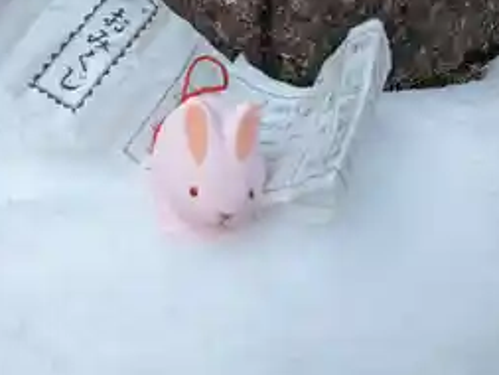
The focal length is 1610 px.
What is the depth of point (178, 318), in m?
0.472
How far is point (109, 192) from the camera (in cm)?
52.7
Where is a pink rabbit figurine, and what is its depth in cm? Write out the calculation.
Pixel: (208, 164)
Edges: (194, 227), (221, 95)
Size in pixels = sqrt((221 - 194)**2 + (227 - 95)**2) = 135 px
Actual size ~ 4.2 cm
Distance from the camera = focal length * actual size / size in pixels = 1610 * 4.2 / 135 = 50.1 cm
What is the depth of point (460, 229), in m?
0.499
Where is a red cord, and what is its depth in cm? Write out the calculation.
Pixel: (200, 89)
Edges: (152, 149), (221, 62)
Size in pixels = sqrt((221 - 152)**2 + (149 - 62)**2) = 111 px
Actual size ~ 3.8 cm
Distance from the camera = focal length * actual size / size in pixels = 1610 * 3.8 / 111 = 55.1 cm
